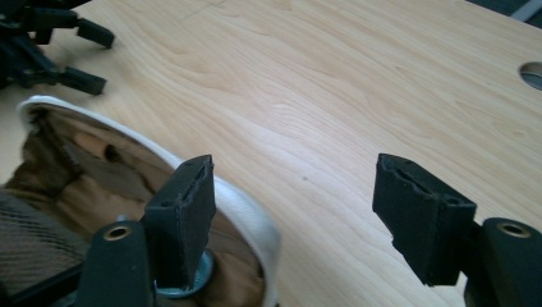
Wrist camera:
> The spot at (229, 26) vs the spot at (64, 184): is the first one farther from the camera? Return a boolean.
True
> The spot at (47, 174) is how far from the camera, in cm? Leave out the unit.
23.2
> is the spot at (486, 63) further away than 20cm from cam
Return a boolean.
True
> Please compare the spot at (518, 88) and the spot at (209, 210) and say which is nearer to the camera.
spot at (209, 210)
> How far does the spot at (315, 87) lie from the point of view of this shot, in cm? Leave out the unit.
31.3
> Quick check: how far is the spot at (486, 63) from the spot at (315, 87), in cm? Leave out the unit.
20.4
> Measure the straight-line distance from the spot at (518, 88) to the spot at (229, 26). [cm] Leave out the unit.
35.2
